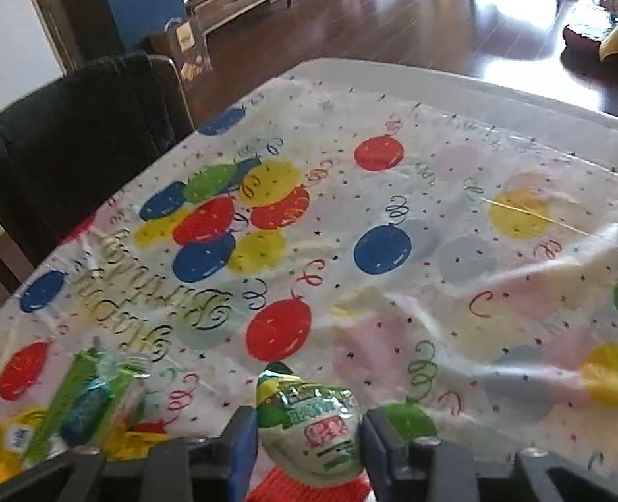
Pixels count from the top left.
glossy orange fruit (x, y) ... Glossy orange fruit not found
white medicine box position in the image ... White medicine box not found
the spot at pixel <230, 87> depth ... 2.289 metres
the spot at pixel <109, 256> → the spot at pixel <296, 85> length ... 0.274 metres
